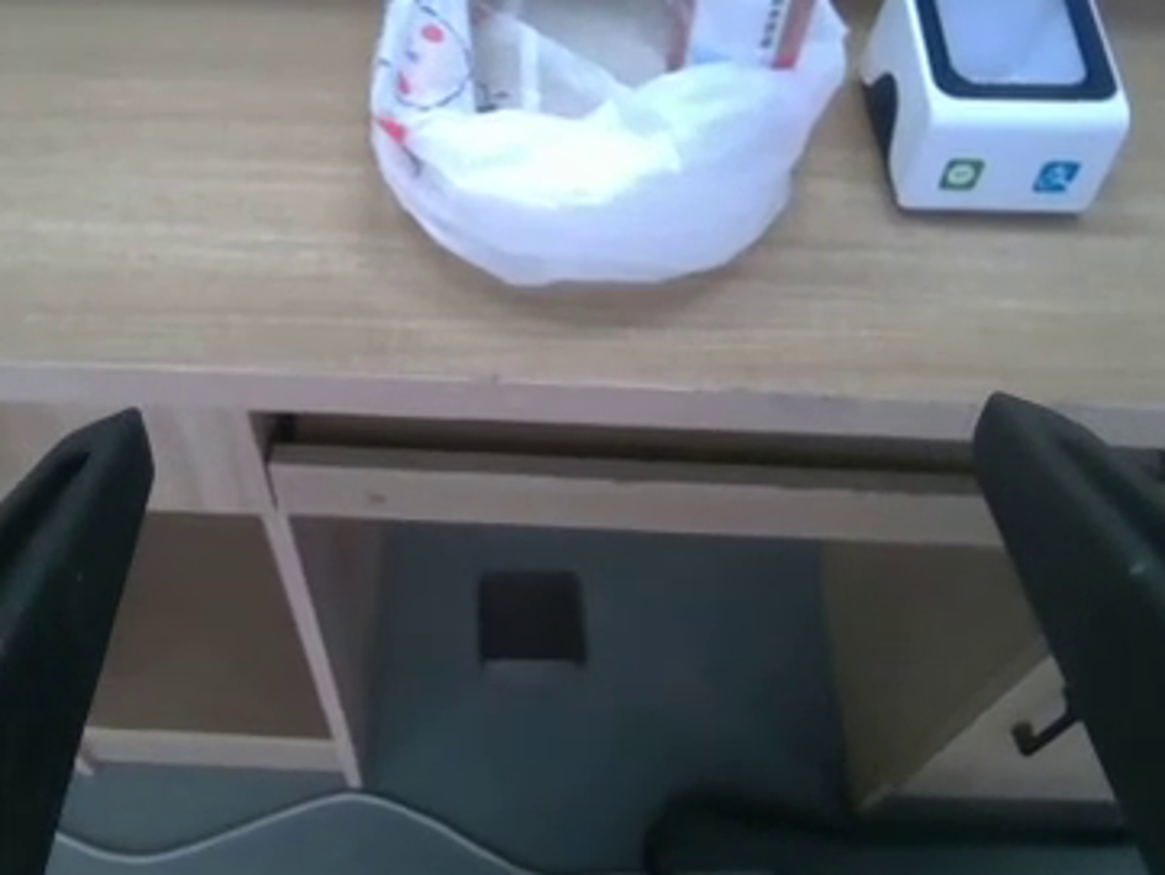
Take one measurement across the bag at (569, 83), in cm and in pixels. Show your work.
Actual size ≈ 19.9 cm
Edges: (372, 83), (837, 83)
Size in pixels = 837 - 372 = 465 px
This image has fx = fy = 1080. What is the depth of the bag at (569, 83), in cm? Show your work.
Depth = focal length × actual size / size in pixels = 1080 × 19.9 / 465 = 46.2 cm
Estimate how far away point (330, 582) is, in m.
0.813
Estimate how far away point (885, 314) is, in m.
0.484
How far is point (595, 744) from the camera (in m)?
1.112
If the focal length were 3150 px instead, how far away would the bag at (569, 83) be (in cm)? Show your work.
Depth = focal length × actual size / size in pixels = 3150 × 19.9 / 465 = 134.8 cm
